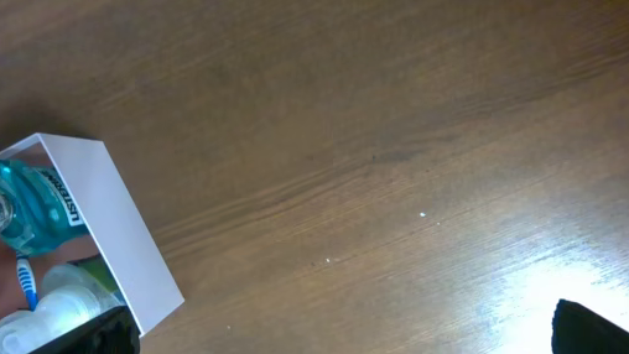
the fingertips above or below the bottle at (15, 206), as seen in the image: Below
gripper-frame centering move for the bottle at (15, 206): Left: 23 cm / down: 6 cm
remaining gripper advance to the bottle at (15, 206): 18 cm
